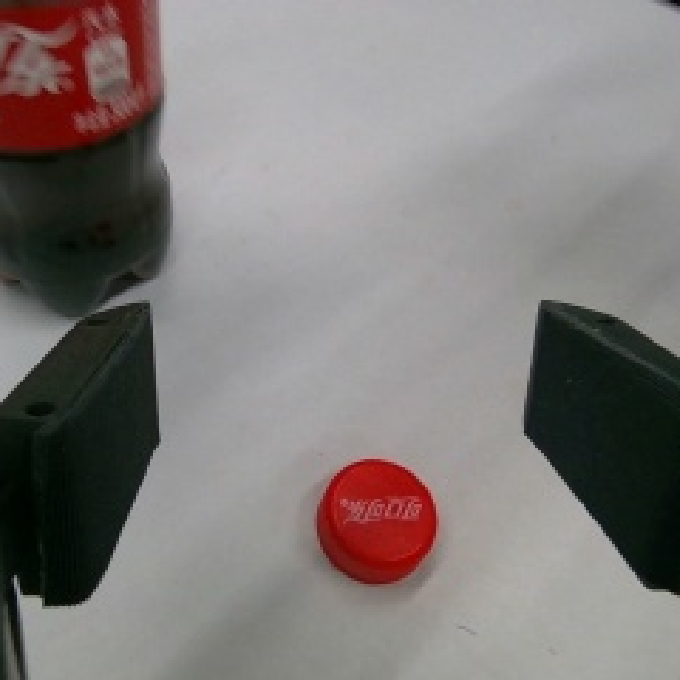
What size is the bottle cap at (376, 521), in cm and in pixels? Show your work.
Real span ~ 3.1 cm
Opposite edges: (325, 487), (427, 555)
Span in pixels = sqrt((427 - 325)**2 + (555 - 487)**2) = 123 px
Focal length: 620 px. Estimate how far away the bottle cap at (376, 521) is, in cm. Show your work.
Depth = focal length * real span / span in pixels = 620 * 3.1 / 123 = 15.6 cm
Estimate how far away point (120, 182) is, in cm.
16.2
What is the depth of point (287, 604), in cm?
15.4
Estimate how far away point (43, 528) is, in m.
0.073
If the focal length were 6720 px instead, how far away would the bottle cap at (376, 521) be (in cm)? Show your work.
Depth = focal length * real span / span in pixels = 6720 * 3.1 / 123 = 169.4 cm
